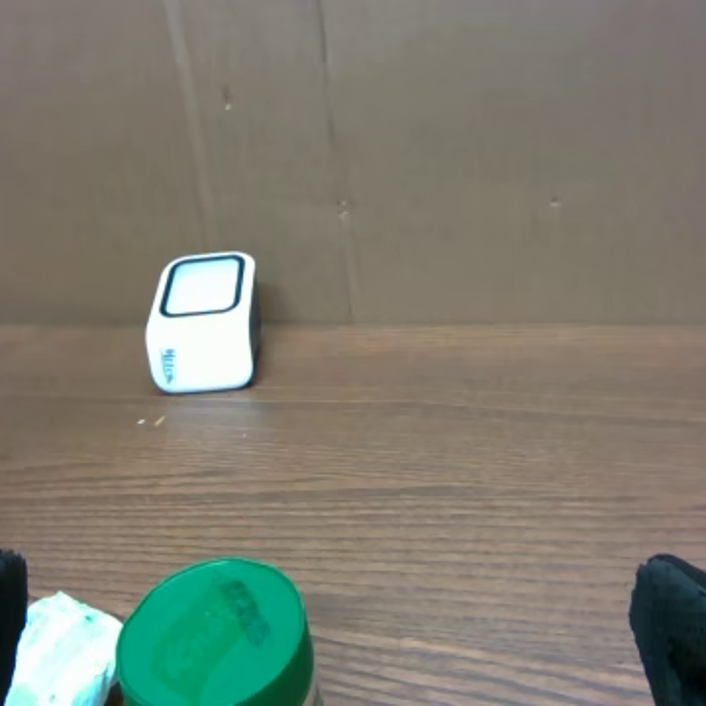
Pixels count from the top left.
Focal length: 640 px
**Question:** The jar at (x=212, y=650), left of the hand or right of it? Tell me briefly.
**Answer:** Left.

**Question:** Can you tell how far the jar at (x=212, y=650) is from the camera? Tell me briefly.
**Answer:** About 0.211m.

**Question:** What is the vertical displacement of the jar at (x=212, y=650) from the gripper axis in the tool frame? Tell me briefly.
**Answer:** Just 0.107m down.

